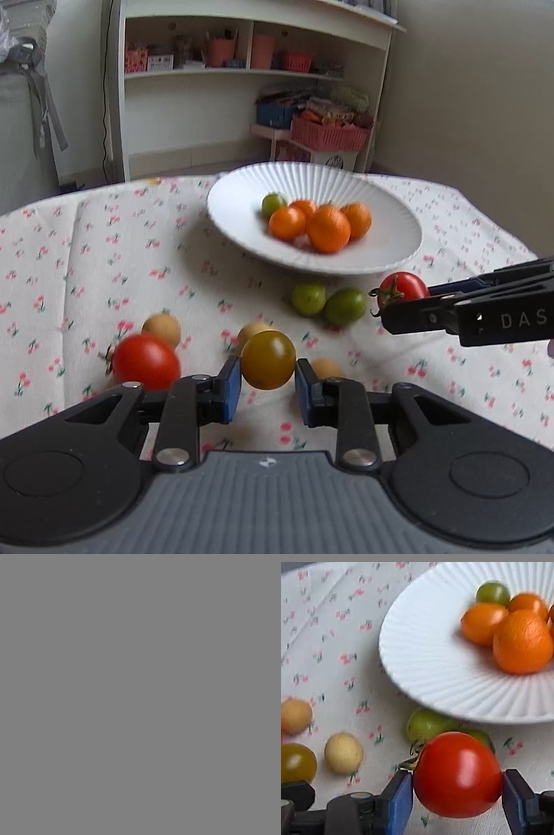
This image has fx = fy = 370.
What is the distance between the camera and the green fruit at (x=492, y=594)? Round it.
around 27 cm
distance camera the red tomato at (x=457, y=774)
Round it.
around 13 cm
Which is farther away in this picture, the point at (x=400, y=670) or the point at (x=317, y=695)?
the point at (x=317, y=695)
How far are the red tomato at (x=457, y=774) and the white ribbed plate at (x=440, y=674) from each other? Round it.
around 12 cm
